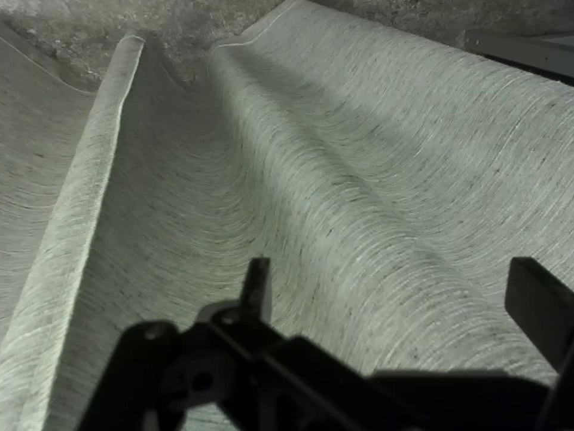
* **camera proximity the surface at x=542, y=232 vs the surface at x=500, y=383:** the surface at x=500, y=383
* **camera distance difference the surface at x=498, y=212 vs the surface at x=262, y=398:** 0.26 metres
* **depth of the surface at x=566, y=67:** 0.98 metres
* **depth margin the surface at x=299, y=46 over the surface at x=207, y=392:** 0.71 metres
